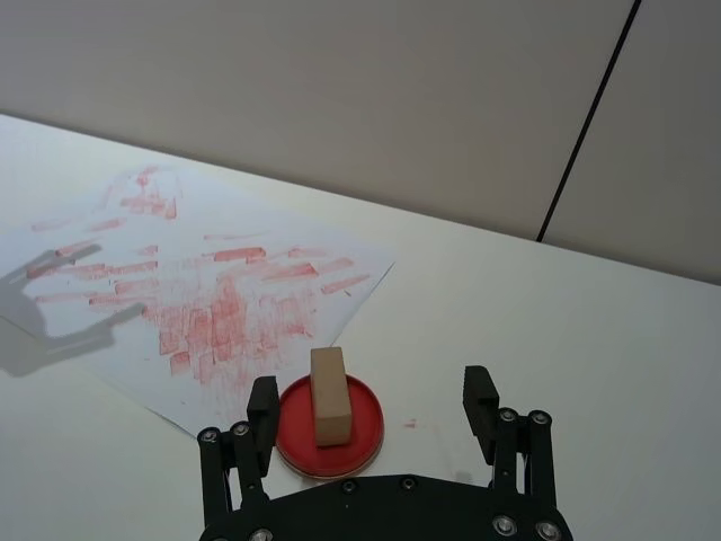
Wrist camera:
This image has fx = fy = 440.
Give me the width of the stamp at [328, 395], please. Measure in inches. 0.7 in
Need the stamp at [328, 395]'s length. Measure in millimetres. 53 mm
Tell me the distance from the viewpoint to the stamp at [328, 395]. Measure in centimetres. 23.4 cm
